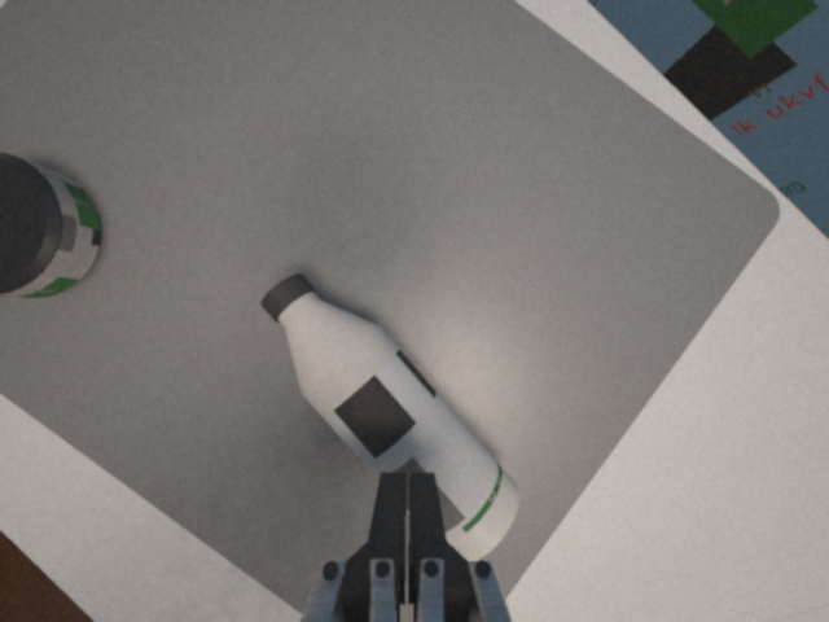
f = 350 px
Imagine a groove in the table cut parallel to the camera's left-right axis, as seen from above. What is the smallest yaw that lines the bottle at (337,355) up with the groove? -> 49 degrees.
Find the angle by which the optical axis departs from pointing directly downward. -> 1 degree.
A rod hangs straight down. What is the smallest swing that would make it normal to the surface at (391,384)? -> 35 degrees.
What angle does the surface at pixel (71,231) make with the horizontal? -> 90 degrees.
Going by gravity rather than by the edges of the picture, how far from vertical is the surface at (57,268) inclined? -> 0 degrees.
